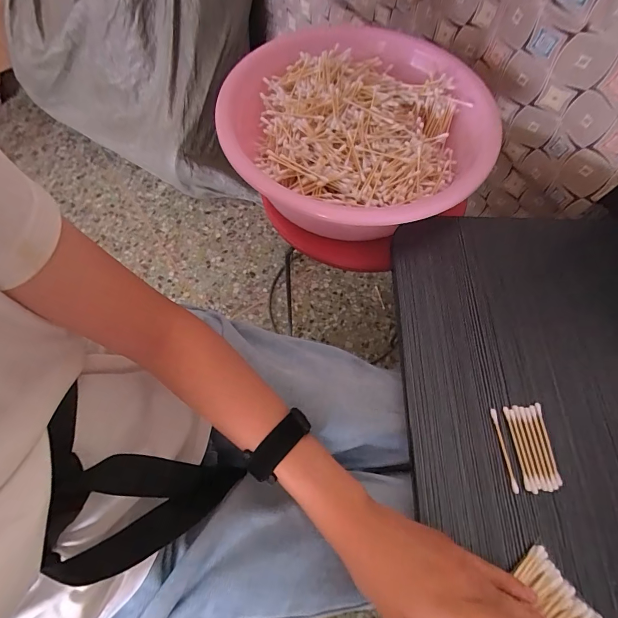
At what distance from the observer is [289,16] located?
35.30 inches

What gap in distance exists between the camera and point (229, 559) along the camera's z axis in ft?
1.047

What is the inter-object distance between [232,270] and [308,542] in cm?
76.1

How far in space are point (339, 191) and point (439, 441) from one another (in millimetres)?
298

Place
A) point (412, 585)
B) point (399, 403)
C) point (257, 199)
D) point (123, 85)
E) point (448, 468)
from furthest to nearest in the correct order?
point (257, 199) > point (123, 85) > point (399, 403) > point (448, 468) > point (412, 585)

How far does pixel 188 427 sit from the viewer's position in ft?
1.216

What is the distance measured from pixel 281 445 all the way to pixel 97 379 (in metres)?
0.184

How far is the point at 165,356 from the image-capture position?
289 mm

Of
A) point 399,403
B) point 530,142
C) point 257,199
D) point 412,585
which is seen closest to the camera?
point 412,585

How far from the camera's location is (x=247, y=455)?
0.965ft

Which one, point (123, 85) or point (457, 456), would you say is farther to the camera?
point (123, 85)

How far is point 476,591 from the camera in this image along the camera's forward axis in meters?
0.239

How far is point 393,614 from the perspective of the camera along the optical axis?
23.9 cm

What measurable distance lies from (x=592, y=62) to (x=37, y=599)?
2.606ft

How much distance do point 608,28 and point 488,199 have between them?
33.8cm

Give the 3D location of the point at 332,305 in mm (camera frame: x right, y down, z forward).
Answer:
(63, -10, 943)

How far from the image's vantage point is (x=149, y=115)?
857mm

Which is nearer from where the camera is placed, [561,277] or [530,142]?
[561,277]

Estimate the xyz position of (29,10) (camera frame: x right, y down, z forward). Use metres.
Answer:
(-0.613, -0.655, 0.785)

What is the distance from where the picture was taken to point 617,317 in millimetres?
494

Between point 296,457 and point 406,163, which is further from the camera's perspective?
point 406,163

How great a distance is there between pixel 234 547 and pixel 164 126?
2.924ft

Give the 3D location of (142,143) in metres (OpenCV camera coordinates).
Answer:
(-0.422, -0.419, 0.910)
